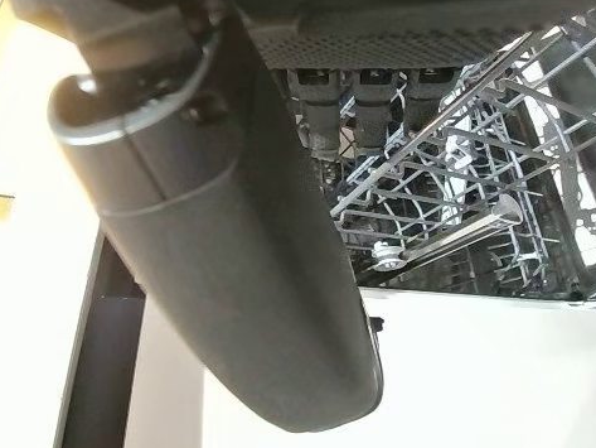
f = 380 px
Find out if point x=51, y=335 is farther than 10 centimeters from the camera Answer: yep
How far into the scene is point x=412, y=427, counting from the camera, in cm? Answer: about 26.5 centimeters
From the camera, how far is point x=412, y=403, in cm? Answer: about 27.4 centimeters
Which of point x=93, y=56 and point x=481, y=78 is at the greater distance from the camera? Answer: point x=481, y=78
Please report the distance between the lens and point x=34, y=415. (Unit: cm) Answer: about 17.8 centimeters
Say the depth of point x=270, y=318. (Unit: cm) Answer: about 6.8 centimeters
